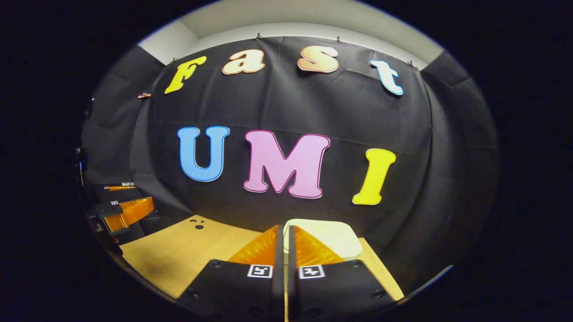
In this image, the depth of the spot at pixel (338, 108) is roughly 52 cm.
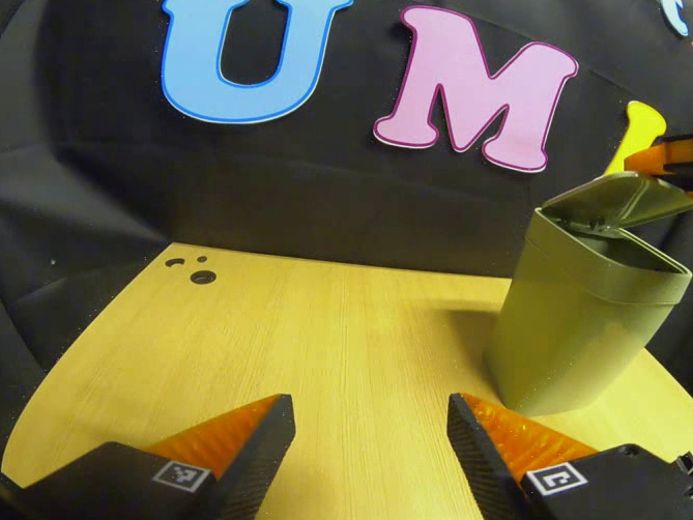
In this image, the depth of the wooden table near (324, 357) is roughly 48 cm.
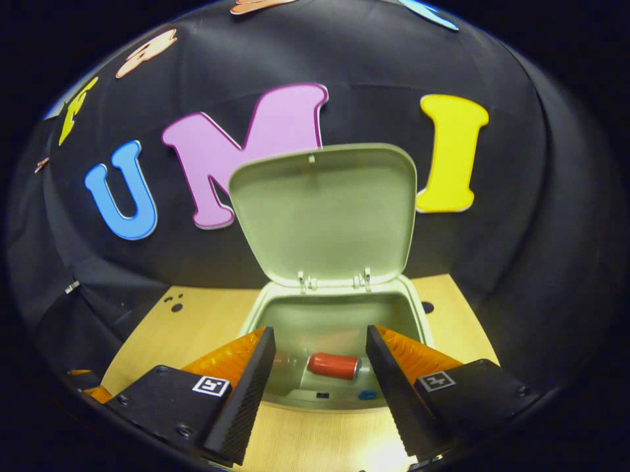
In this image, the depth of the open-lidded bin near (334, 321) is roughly 35 cm.
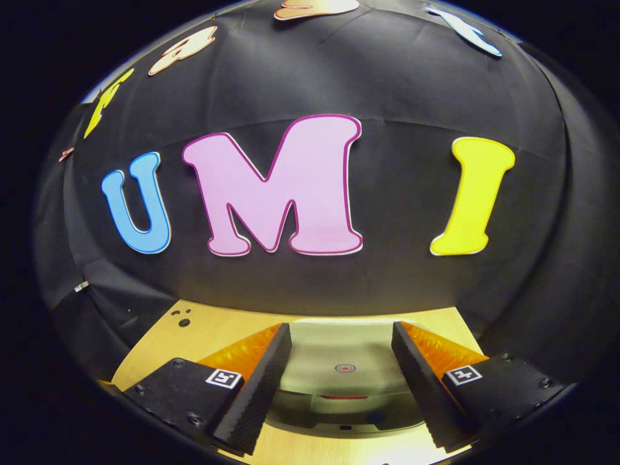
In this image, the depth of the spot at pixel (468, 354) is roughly 7 cm.
